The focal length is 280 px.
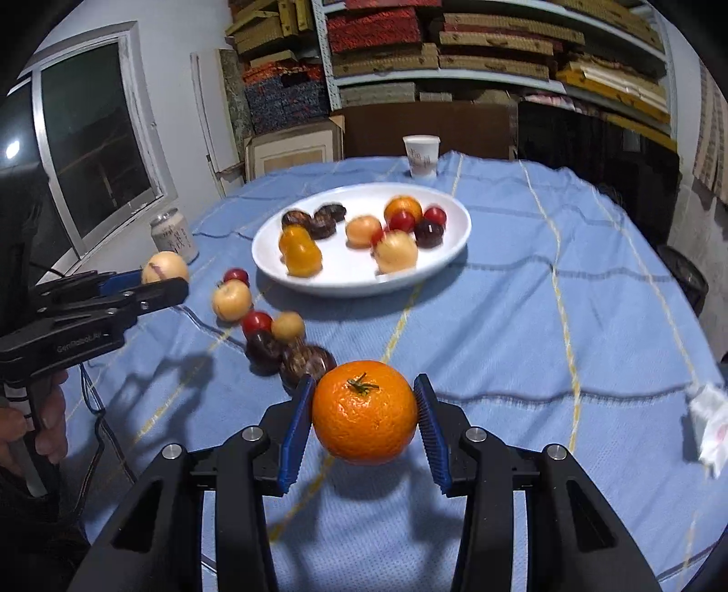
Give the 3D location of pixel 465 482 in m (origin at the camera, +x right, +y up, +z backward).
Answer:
(0.026, -0.045, -0.060)

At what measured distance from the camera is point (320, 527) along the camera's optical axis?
0.399ft

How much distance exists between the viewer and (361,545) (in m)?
0.11

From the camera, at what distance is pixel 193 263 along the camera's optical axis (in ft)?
1.27

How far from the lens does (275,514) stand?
0.13 metres

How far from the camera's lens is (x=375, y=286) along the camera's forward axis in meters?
0.23

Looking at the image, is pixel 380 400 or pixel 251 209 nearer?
pixel 380 400

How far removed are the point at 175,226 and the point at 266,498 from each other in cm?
39.2

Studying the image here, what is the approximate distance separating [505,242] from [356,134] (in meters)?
1.25

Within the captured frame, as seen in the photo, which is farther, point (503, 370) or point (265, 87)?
point (265, 87)

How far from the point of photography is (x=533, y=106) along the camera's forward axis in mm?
800

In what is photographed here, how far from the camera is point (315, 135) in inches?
48.90

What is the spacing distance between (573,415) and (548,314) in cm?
10.2

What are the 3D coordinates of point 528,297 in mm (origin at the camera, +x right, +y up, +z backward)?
(151, 12, -229)

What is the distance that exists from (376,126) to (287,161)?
52.4 cm

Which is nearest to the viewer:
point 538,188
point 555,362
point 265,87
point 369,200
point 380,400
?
point 380,400

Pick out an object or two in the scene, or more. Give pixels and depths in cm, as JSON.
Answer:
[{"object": "orange mandarin", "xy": [364, 410], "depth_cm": 9.6}]

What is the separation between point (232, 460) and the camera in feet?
0.20
